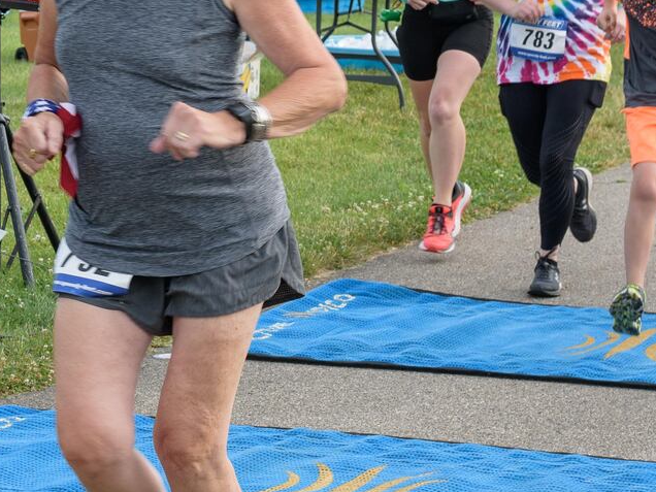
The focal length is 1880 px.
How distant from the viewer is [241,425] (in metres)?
6.42

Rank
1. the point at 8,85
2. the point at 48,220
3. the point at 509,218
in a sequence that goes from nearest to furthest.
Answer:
the point at 48,220 < the point at 509,218 < the point at 8,85

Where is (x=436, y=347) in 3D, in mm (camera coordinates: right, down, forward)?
(437, 406, 7538)

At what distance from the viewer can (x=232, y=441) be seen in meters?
6.16

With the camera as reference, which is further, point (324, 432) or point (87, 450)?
point (324, 432)

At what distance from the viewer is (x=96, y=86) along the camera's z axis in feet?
12.9

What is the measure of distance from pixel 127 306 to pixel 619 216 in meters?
6.82

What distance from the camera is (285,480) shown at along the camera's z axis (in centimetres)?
575

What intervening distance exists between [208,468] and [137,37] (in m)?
0.92

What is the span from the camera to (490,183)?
11307 mm

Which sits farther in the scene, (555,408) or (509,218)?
(509,218)

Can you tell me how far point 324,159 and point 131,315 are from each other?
827cm

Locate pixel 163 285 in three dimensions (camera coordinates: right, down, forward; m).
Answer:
(-0.35, 0.08, 3.94)

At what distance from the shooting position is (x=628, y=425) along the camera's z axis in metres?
6.45

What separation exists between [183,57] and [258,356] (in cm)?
366

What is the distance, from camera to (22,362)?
7129 mm

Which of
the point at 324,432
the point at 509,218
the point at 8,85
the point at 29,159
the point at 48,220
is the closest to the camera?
the point at 29,159

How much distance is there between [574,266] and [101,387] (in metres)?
5.59

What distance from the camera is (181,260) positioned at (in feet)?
12.8

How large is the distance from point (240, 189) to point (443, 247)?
5.47m

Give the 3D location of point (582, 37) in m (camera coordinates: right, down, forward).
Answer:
(1.11, -0.91, 8.13)

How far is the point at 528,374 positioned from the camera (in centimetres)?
708
